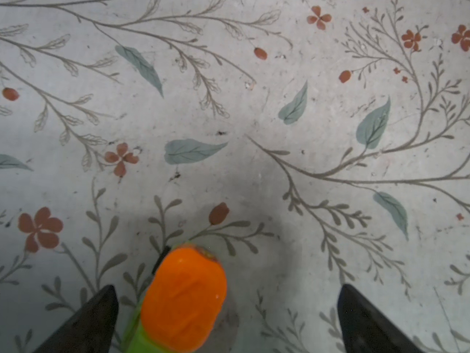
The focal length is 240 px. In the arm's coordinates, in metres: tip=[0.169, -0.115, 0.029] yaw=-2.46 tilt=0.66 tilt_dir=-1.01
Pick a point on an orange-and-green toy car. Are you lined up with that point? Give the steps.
Orange-and-green toy car: at (170, 328)
Spot straight below the gripper: (225, 300)
Offset right in the image ≈ -0.020 m
Offset up in the image ≈ -0.003 m
Image right, in the arm's axes = (cos(yaw), sin(yaw)) = (cos(-2.46), sin(-2.46)) = (-0.777, -0.630)
Image up, in the arm's axes = (-sin(yaw), cos(yaw)) = (0.630, -0.777)
Move = offset right × image right + offset up × image up = -0.020 × (-0.777, -0.630) + (-0.003) × (0.630, -0.777) = (0.014, 0.015) m
Target = tip + move = (0.169, -0.115) + (0.014, 0.015) = (0.183, -0.100) m
Distance to move = √(0.014² + 0.015²) = 0.021 m
Lined up (within 0.02 m)? 0.021 ≥ 0.02, so no
